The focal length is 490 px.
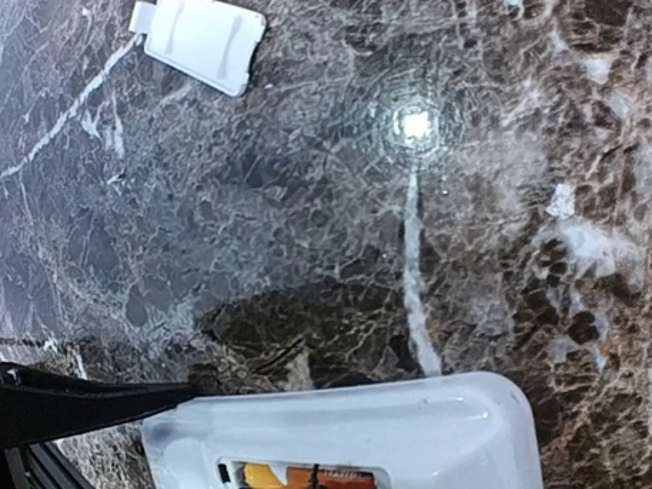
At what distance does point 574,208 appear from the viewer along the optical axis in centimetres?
7.9

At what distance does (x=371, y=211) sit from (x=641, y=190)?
0.06 metres

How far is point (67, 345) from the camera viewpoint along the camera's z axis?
0.23m

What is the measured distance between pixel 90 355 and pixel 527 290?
20.1cm

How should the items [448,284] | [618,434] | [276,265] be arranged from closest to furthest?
1. [618,434]
2. [448,284]
3. [276,265]

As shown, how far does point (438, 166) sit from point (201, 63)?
0.08 metres

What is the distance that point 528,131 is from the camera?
8.3 centimetres

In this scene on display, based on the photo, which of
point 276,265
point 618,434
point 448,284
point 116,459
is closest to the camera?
point 618,434

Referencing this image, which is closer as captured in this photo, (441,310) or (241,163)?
(441,310)

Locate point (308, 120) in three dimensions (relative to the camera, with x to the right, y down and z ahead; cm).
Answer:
(-0.4, -3.0, 11.4)

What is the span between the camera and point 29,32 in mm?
239

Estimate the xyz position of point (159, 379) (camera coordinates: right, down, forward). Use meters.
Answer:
(-0.062, 0.051, 0.171)

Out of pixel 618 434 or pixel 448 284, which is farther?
pixel 448 284

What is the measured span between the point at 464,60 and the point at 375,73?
2.1 centimetres

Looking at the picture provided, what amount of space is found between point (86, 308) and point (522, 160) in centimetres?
19.9

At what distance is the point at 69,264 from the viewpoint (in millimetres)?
216

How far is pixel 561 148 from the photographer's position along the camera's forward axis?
7.9 centimetres

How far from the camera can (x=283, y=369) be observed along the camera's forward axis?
128 mm

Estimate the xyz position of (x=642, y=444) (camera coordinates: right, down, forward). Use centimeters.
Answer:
(5.9, 3.6, 7.2)

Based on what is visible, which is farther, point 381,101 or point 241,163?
point 241,163

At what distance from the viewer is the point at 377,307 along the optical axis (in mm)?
108

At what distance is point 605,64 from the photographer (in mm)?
72

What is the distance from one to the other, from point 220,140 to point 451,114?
70 millimetres
